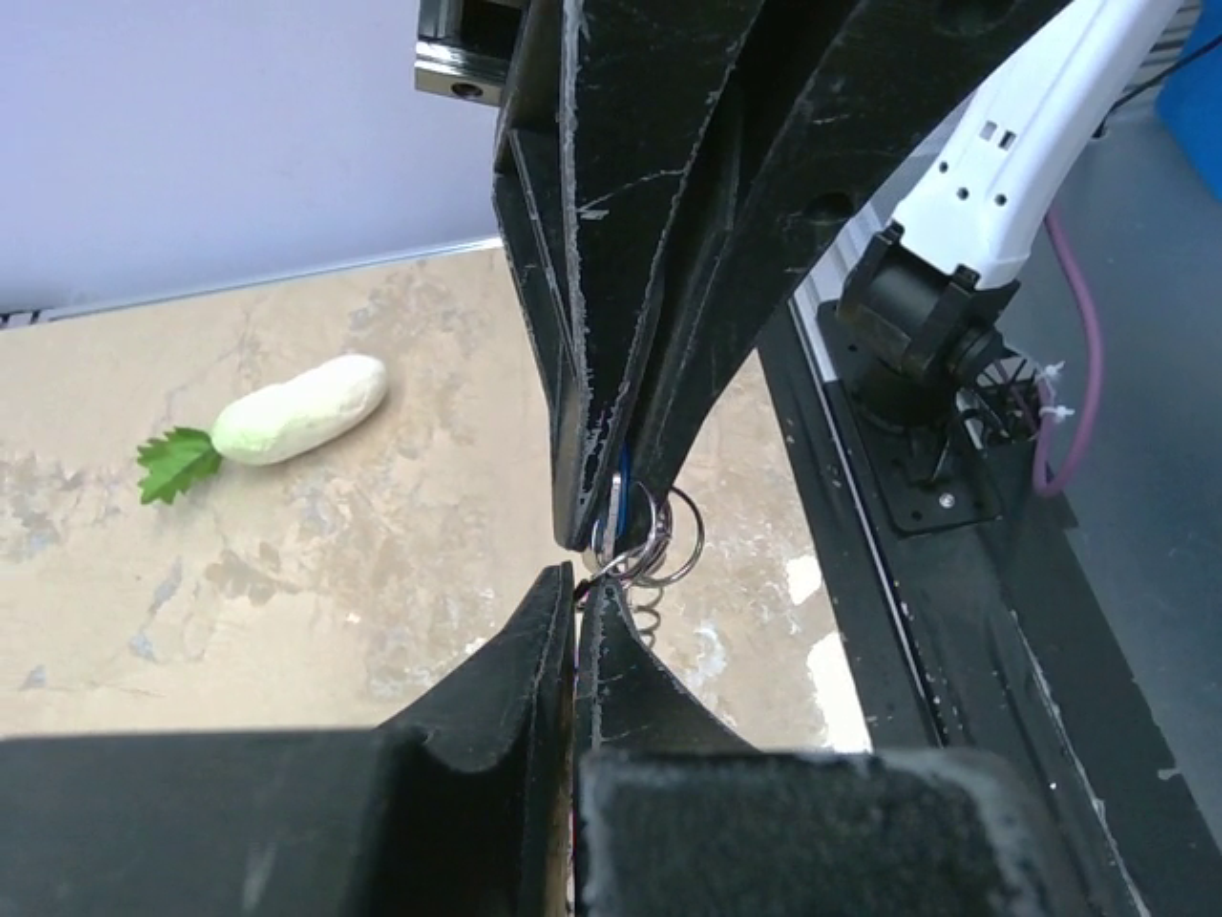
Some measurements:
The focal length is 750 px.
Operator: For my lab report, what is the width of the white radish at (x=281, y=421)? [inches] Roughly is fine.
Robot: About 2 inches
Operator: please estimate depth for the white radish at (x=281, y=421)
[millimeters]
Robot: About 523 millimeters
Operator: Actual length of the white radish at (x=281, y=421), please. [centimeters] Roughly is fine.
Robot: About 13 centimeters
